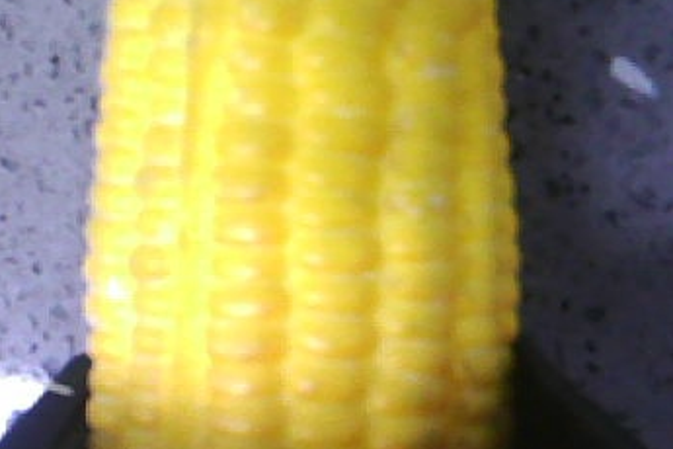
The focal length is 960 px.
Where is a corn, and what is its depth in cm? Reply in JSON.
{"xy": [303, 260], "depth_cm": 9.3}
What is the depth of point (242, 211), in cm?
9.3
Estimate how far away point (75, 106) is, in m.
0.140
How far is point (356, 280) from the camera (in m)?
0.093
